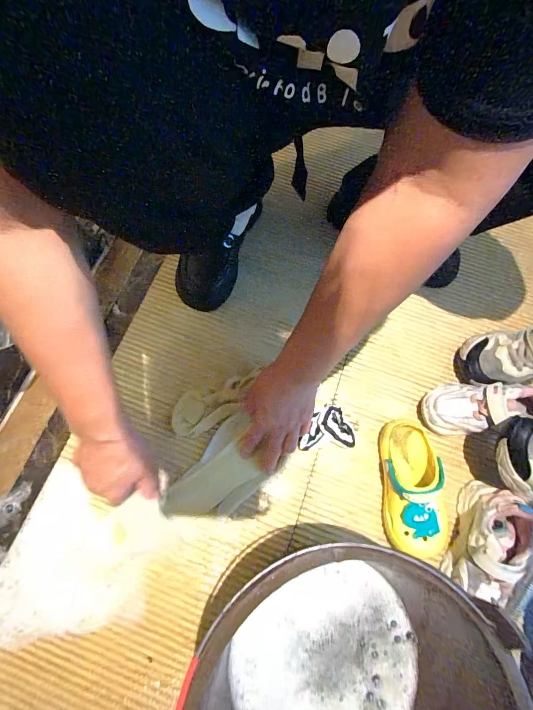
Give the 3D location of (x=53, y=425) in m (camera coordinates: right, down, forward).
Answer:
(-0.326, 0.108, 0.490)

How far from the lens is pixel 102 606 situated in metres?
0.404

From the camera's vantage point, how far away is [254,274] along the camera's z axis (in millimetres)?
547

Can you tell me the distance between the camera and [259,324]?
1.748ft

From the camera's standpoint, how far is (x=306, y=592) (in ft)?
1.230

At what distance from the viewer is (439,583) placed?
27.5cm

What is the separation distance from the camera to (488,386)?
1.478 feet

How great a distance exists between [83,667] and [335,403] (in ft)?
1.514

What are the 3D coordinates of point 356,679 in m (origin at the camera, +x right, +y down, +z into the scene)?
(0.099, 0.357, 0.351)

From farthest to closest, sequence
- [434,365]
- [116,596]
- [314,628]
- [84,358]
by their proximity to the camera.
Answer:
1. [434,365]
2. [116,596]
3. [314,628]
4. [84,358]

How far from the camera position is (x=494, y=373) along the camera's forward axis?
0.469m

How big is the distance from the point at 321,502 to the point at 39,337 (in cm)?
39.9

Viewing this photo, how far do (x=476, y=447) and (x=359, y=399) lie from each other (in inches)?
8.05

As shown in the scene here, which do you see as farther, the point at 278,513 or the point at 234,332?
the point at 234,332

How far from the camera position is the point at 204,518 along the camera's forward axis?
44.1 cm

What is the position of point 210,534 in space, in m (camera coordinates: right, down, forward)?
(-0.077, 0.247, 0.438)

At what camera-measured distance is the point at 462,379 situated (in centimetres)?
51.2

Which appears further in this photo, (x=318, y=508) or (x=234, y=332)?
(x=234, y=332)

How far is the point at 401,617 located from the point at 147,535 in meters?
0.327

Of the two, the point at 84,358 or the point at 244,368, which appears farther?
the point at 244,368

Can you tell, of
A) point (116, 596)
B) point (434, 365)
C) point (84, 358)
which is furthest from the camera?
point (434, 365)

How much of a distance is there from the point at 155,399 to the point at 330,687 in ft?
1.329

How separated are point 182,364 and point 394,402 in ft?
1.116
